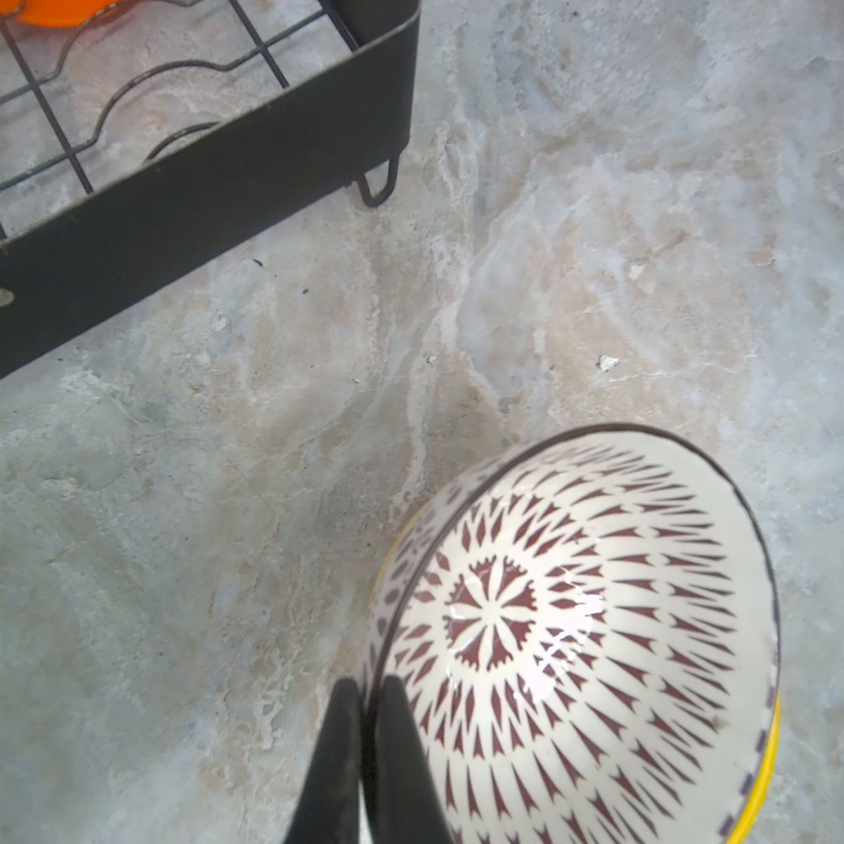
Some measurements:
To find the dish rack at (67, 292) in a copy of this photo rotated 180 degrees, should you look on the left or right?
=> right
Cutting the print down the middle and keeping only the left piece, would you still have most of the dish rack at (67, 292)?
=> yes
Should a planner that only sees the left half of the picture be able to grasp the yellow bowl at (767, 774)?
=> no
